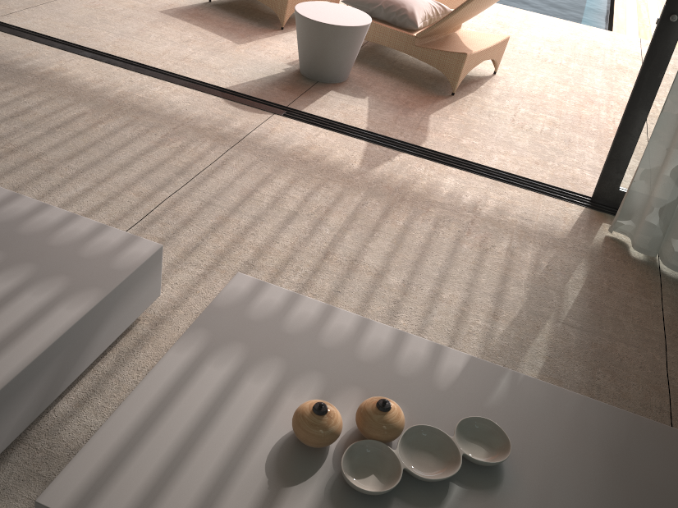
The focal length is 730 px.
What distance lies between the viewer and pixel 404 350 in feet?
6.77

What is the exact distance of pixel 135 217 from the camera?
9.27ft

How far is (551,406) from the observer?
1.97 m

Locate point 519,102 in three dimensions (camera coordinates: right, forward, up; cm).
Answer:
(117, 463, 98)

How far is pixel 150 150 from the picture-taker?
3.29 metres

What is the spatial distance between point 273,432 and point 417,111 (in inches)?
112

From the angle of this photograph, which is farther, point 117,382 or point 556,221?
point 556,221

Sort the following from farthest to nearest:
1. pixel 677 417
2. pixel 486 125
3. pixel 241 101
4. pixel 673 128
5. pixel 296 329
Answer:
1. pixel 486 125
2. pixel 241 101
3. pixel 673 128
4. pixel 677 417
5. pixel 296 329

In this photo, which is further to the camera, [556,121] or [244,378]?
[556,121]

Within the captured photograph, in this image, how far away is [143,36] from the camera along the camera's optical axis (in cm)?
455

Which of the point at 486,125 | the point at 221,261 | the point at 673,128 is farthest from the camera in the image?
the point at 486,125

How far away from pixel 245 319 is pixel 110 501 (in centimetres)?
65

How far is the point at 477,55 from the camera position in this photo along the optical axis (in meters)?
4.52

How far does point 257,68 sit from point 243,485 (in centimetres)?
324

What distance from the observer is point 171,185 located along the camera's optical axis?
3.07 meters

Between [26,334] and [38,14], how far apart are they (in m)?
3.41

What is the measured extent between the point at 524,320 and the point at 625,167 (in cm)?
120

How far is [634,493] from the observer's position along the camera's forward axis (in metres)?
1.78

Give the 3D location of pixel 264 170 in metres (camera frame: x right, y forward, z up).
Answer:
(-0.34, 3.31, 0.38)

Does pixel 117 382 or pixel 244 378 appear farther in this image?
pixel 117 382

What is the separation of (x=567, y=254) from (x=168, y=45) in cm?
280

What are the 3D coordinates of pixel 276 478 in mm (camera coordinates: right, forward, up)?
(-138, 1650, -491)

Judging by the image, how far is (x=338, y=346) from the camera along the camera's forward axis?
6.67ft
